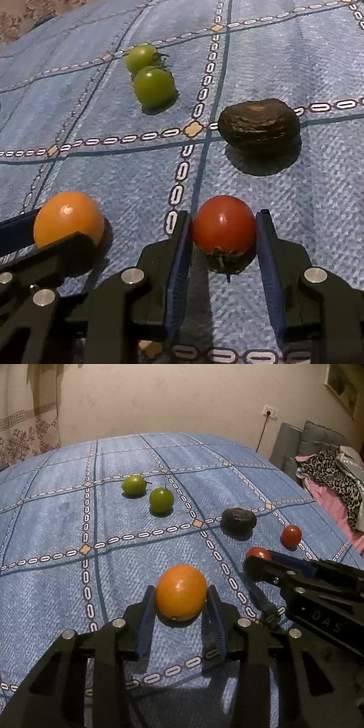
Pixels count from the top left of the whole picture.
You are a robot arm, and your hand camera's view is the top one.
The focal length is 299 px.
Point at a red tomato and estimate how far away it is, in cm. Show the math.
Pixel: (223, 227)
Edges: (222, 255), (227, 195)
Size in pixels = sqrt((227 - 222)**2 + (255 - 195)**2) = 60 px
Physical size ~ 2.4 cm
Distance = focal length * physical size / size in pixels = 299 * 2.4 / 60 = 12.0 cm
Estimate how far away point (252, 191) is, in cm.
14.5
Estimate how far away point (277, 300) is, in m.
0.072
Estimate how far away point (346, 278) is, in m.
0.103
